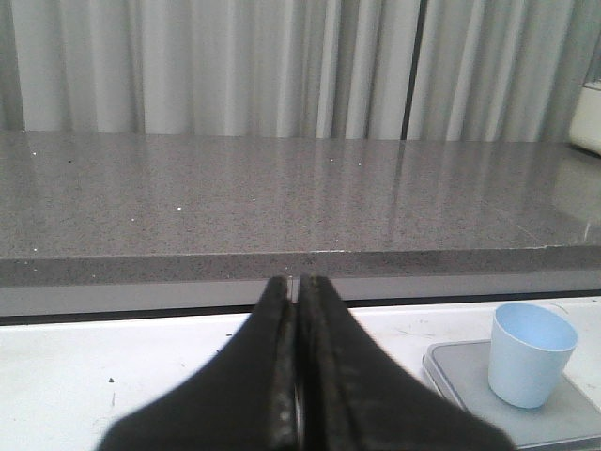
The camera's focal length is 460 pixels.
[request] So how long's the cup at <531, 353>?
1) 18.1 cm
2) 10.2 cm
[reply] 2
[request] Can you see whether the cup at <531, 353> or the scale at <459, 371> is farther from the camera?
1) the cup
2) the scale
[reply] 2
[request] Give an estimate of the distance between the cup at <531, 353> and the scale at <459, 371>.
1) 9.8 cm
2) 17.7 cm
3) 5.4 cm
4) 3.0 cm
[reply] 1
